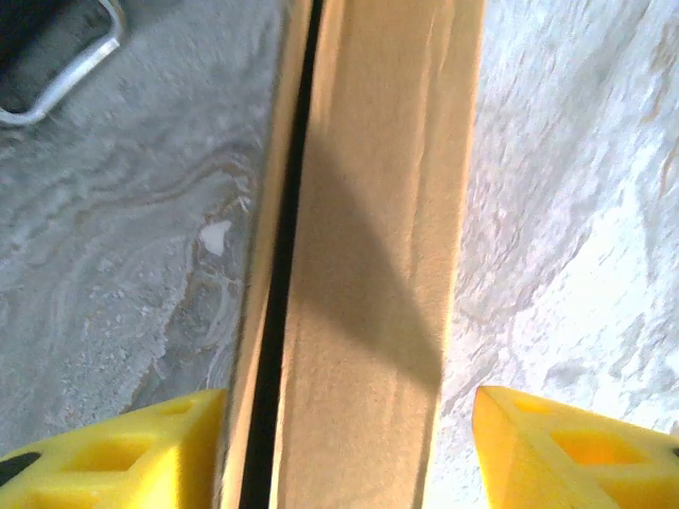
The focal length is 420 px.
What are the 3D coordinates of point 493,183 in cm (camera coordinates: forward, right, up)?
(22.7, 8.1, 3.9)

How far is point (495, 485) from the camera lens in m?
0.082

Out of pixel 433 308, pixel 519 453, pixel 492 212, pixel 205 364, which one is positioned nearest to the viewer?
pixel 519 453

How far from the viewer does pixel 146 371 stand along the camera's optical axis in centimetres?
25.8

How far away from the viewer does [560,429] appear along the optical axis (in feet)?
0.227

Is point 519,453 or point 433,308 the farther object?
point 433,308

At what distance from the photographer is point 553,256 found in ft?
0.735

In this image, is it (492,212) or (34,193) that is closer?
(492,212)

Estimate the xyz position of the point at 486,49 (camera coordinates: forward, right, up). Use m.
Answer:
(0.225, 0.077, 0.112)

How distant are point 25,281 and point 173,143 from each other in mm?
135

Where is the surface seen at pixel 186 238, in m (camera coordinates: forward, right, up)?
(0.251, -0.096, 0.010)

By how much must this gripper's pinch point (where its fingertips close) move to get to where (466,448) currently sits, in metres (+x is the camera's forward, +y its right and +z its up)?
(0.141, 0.067, -0.074)

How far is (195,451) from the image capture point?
0.074 metres

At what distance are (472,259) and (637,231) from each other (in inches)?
3.39

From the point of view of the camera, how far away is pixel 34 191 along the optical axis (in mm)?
264

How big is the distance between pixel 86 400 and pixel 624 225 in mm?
335

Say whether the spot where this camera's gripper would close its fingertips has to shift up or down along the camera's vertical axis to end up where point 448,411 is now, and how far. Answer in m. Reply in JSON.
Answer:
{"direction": "down", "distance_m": 0.054}

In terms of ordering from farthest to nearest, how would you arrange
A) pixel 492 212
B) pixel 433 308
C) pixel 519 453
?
pixel 492 212
pixel 433 308
pixel 519 453

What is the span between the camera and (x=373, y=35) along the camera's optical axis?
0.091 meters

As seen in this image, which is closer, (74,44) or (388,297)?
(388,297)

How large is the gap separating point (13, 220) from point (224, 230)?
14.5cm

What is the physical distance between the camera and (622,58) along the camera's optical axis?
0.216m

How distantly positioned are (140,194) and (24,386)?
0.150 metres

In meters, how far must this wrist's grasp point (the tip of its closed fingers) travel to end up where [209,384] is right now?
0.186

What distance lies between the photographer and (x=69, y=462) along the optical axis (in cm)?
6.3

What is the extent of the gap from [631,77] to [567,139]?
1.75 inches

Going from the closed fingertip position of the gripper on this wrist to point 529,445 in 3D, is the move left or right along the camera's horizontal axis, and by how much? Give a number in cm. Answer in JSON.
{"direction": "right", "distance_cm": 2.8}
